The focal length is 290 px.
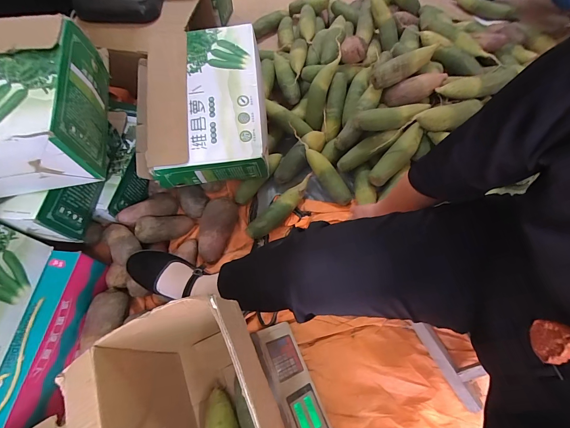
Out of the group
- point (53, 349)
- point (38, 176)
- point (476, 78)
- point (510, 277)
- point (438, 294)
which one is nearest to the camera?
point (510, 277)

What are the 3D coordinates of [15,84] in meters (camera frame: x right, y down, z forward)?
(-0.416, -0.200, 0.454)

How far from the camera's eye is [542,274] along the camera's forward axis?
0.813 feet

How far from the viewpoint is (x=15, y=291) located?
1.810 ft

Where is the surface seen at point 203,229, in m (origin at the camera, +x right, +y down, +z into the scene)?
(-0.202, 0.038, 0.719)

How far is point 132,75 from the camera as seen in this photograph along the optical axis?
0.93 meters

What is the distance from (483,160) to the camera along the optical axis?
0.29 metres

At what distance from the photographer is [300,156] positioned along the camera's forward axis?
0.80m

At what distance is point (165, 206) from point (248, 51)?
1.461 ft

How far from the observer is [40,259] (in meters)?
0.63

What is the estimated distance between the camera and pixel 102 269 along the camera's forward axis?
696mm

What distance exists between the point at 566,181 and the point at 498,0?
4.640ft

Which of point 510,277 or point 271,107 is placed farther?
point 271,107

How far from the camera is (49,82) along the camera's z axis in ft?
1.51

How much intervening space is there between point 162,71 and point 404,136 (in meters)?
0.64

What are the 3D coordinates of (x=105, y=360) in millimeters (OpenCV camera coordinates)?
(-202, 165, 327)

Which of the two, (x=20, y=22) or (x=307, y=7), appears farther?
(x=307, y=7)

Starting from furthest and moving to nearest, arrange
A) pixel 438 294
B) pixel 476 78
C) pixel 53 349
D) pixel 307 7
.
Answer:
pixel 307 7, pixel 476 78, pixel 53 349, pixel 438 294

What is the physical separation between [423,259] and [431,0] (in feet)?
4.47

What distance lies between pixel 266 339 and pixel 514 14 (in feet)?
5.05

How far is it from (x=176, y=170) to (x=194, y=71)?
245 millimetres

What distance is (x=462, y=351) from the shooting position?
630 millimetres

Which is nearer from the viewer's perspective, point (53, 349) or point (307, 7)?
point (53, 349)
